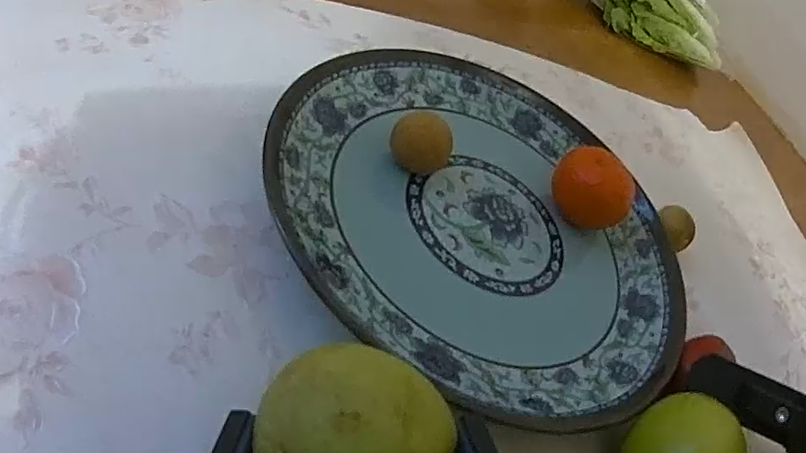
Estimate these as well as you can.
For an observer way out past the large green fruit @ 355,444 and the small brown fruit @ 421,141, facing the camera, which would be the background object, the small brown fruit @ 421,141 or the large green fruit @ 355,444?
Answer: the large green fruit
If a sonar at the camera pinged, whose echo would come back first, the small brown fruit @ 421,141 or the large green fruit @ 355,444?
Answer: the large green fruit
